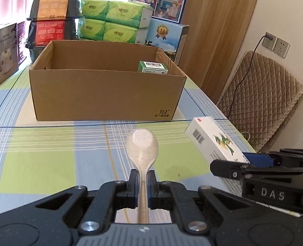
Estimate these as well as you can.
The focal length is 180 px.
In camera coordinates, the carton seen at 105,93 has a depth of 370 mm.
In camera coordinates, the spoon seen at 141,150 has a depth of 168 mm.
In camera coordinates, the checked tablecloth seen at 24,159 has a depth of 278 mm.
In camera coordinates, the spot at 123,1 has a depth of 506 mm.
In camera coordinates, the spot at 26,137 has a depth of 318 mm.
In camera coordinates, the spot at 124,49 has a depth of 520 mm.
